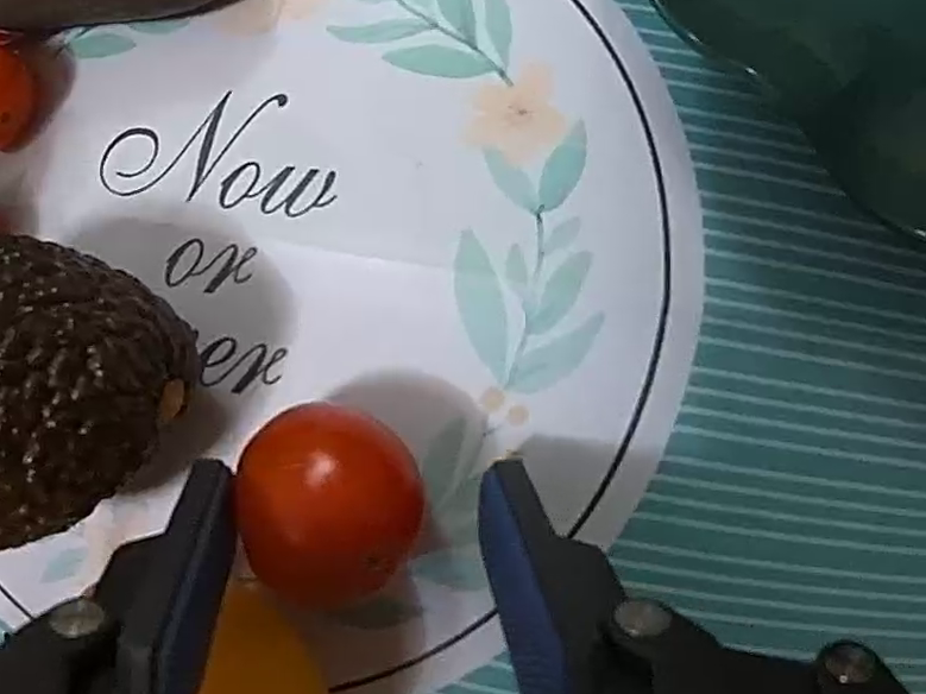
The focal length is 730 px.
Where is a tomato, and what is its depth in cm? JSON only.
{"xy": [331, 499], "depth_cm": 10.6}
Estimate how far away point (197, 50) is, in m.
0.160
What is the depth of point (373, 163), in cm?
14.3
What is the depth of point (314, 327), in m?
0.141
